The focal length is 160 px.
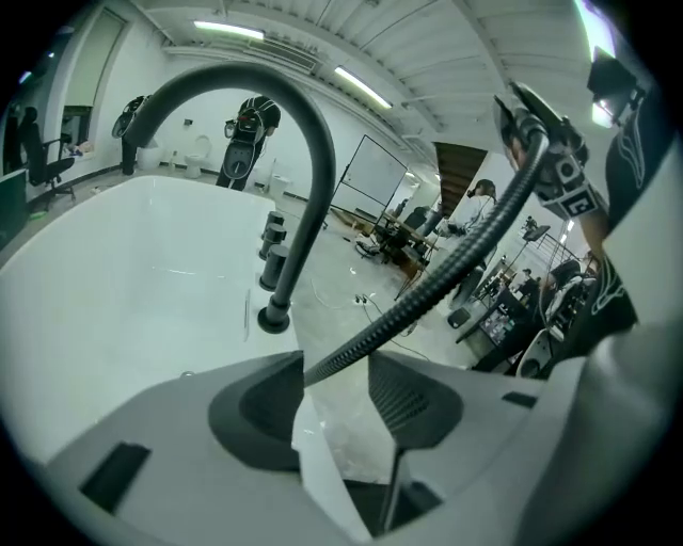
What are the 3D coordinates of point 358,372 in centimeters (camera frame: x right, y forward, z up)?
(11.3, 84.0, -56.1)

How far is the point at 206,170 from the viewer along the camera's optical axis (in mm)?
2341

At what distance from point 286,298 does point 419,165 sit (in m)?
5.323

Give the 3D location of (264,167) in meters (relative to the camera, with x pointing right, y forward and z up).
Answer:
(-1.541, 2.816, 2.242)

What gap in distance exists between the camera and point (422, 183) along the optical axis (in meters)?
3.856

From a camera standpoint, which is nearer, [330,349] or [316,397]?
[316,397]

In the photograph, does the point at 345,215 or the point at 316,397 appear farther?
the point at 345,215

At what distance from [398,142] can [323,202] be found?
14.729ft

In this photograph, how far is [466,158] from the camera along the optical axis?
215.3cm

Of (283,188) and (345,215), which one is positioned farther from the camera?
(345,215)

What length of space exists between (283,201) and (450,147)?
3473 millimetres

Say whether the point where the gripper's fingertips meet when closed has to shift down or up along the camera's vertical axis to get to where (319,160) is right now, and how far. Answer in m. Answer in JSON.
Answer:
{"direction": "up", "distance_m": 0.150}

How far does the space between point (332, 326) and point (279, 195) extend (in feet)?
9.248

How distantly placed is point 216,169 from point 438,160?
184.81 inches

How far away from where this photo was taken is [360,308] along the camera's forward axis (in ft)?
4.232

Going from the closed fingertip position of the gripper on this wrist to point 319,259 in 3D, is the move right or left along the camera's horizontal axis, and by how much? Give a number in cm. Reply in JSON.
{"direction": "left", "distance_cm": 20.1}

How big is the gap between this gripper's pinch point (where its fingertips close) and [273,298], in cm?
12.6

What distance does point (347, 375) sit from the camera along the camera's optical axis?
0.799m

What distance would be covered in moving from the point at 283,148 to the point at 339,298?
3.336 meters

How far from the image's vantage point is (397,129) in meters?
2.800

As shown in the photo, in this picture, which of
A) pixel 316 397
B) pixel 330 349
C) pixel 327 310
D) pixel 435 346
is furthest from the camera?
pixel 435 346

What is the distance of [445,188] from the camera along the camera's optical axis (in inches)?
126.30

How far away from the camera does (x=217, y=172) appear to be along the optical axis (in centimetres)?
246.3

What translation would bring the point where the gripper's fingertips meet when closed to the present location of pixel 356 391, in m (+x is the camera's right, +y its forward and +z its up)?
(0.092, 0.638, -0.571)

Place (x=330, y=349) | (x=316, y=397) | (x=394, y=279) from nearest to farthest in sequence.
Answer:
(x=316, y=397), (x=330, y=349), (x=394, y=279)

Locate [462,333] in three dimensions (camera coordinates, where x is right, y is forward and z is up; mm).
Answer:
(1767, 1888, -826)

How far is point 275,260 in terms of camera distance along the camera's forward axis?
0.826 ft
